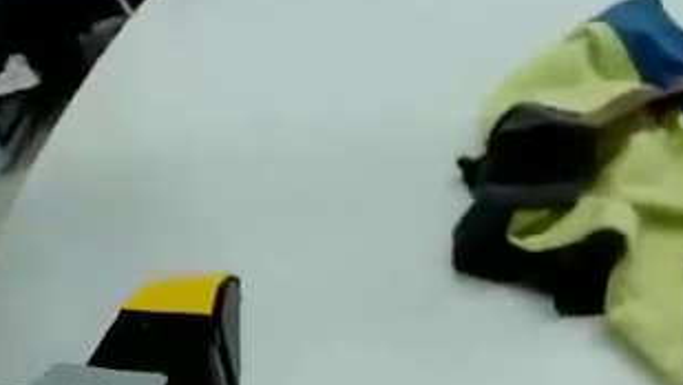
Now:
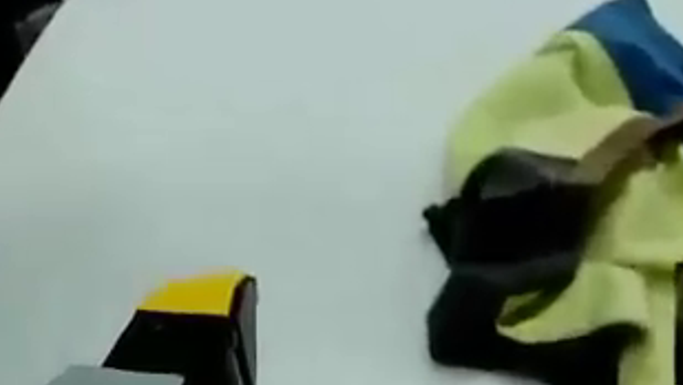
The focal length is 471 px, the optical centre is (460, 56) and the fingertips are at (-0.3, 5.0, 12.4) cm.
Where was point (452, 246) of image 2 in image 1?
[477, 179]
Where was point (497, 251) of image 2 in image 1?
[511, 176]
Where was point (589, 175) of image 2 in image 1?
[591, 121]
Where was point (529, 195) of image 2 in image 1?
[538, 129]
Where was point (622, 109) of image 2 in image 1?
[629, 82]
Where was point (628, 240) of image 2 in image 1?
[626, 184]
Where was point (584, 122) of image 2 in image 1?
[595, 91]
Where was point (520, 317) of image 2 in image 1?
[528, 232]
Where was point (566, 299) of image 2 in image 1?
[568, 220]
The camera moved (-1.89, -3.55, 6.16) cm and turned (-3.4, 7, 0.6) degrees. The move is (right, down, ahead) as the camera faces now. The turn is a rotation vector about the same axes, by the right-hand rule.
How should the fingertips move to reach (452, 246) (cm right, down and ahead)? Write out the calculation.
Same point in image 1: (477, 179)
Lens distortion: too large to triangulate
Depth ≈ 22.5 cm
Right of the camera ≈ -0.4 cm
Down from the camera ≈ 9.6 cm
Offset = (right, down, depth) − fingertips = (-0.4, 9.6, 22.5) − (-0.3, 5.0, 12.4) = (-0.1, 4.6, 10.1) cm
Between the fingers? no
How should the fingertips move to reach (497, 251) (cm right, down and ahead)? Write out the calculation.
Same point in image 1: (511, 176)
Lens distortion: too large to triangulate
Depth ≈ 19.6 cm
Right of the camera ≈ 1.6 cm
Down from the camera ≈ 8.6 cm
Offset = (right, down, depth) − fingertips = (1.6, 8.6, 19.6) − (-0.3, 5.0, 12.4) = (1.9, 3.6, 7.2) cm
Between the fingers? no
